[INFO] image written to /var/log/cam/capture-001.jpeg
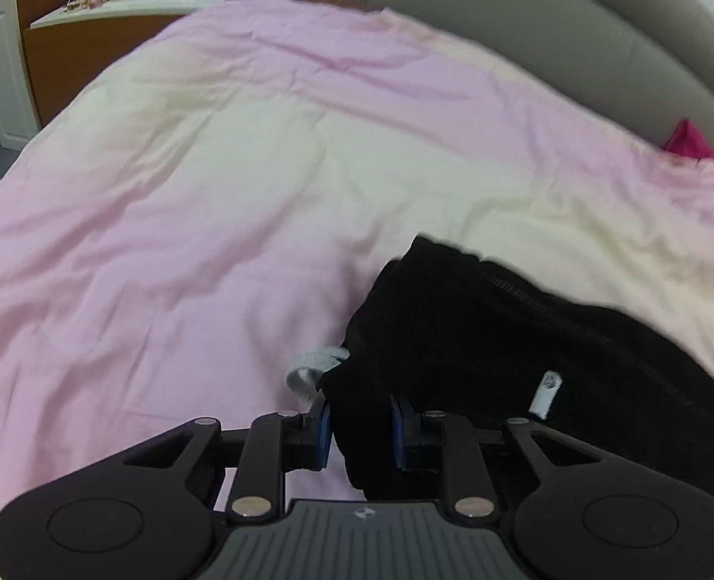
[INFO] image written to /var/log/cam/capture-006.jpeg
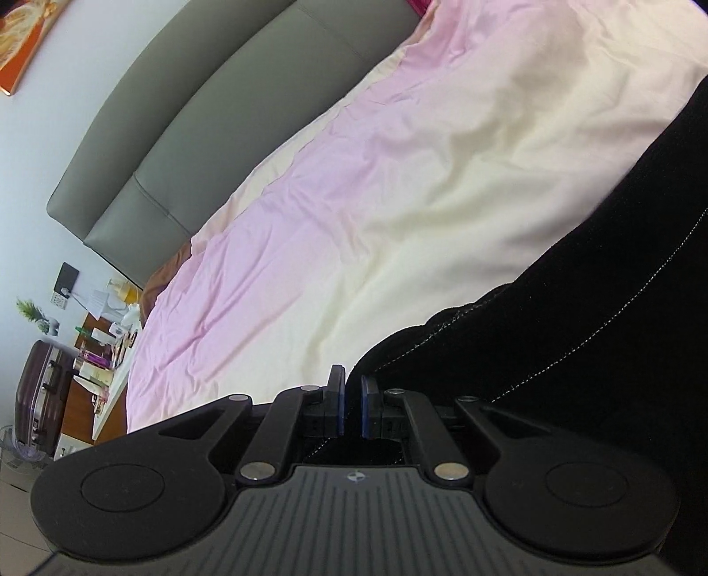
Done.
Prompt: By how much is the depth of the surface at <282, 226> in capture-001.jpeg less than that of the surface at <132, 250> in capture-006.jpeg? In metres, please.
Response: 0.529 m.

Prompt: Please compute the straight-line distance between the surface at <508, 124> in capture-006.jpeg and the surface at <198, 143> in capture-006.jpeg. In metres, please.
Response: 0.726 m.

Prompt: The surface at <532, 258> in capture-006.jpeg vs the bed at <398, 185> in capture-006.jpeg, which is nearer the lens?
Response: The surface at <532, 258> in capture-006.jpeg.

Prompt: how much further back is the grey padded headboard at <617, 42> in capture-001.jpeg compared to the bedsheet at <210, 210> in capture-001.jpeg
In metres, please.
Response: 0.297 m.

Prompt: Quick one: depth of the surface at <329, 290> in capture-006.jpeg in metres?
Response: 0.315 m.

